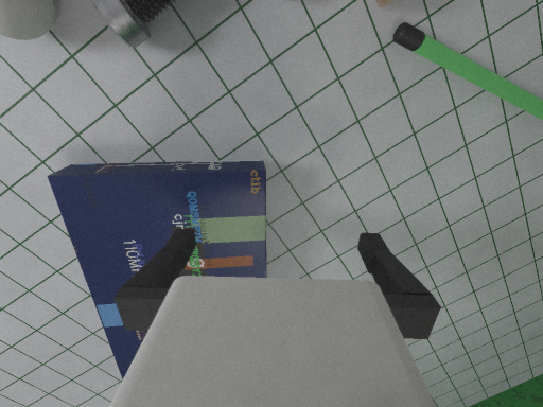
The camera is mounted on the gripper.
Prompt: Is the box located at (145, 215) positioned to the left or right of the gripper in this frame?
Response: left

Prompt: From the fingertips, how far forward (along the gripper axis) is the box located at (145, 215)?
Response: 0.8in

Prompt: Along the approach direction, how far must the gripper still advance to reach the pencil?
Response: 2.4in

